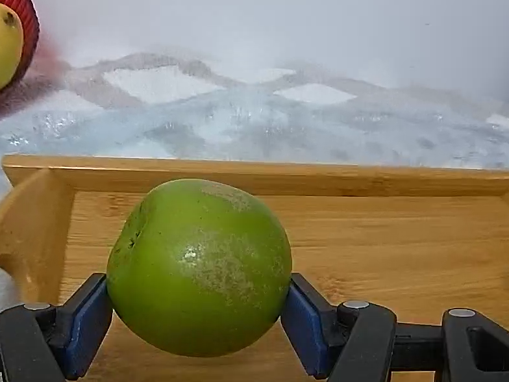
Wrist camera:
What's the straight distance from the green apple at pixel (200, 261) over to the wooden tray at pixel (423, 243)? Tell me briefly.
Somewhere around 7.6 inches.
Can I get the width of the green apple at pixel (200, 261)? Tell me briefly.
2.0 inches, roughly.
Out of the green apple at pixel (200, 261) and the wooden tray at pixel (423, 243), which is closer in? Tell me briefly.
The green apple is nearer the lens.
